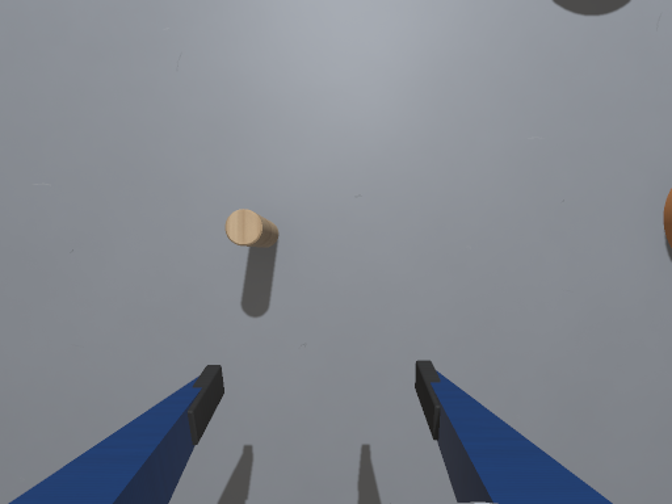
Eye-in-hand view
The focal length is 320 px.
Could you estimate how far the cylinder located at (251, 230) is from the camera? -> Along the camera's viewing axis, the cylinder located at (251, 230) is 17.5 centimeters out.
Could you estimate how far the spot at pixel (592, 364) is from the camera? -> Along the camera's viewing axis, the spot at pixel (592, 364) is 24.9 centimeters out.
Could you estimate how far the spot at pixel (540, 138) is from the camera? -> Along the camera's viewing axis, the spot at pixel (540, 138) is 24.7 centimeters out.
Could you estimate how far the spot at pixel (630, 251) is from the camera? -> Along the camera's viewing axis, the spot at pixel (630, 251) is 25.0 centimeters out.
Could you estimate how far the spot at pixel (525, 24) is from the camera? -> Along the camera's viewing axis, the spot at pixel (525, 24) is 24.7 centimeters out.
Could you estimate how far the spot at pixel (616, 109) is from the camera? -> Along the camera's viewing axis, the spot at pixel (616, 109) is 25.0 centimeters out.
